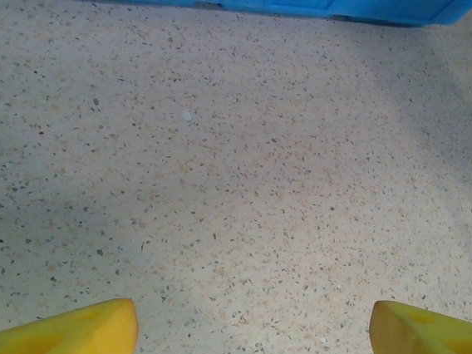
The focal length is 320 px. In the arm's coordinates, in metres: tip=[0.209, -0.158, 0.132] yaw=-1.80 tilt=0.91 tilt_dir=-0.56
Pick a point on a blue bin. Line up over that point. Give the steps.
Blue bin: at (411, 12)
Where the gripper would land: (176, 320)
Gap right in the image ≈ 0.218 m
Gap up in the image ≈ 0.315 m
Image right, in the arm's axes = (cos(yaw), sin(yaw)) = (cos(-1.80), sin(-1.80)) = (-0.227, -0.974)
Image up, in the arm's axes = (-sin(yaw), cos(yaw)) = (0.974, -0.227)
Move = gap right × image right + gap up × image up = 0.218 × (-0.227, -0.974) + 0.315 × (0.974, -0.227) = (0.257, -0.284) m
Target = tip + move = (0.209, -0.158) + (0.257, -0.284) = (0.466, -0.442) m
Distance to move = √(0.257² + (-0.284)²) = 0.383 m
Lined up already (within 0.02 m)? 0.383 ≥ 0.02, so no
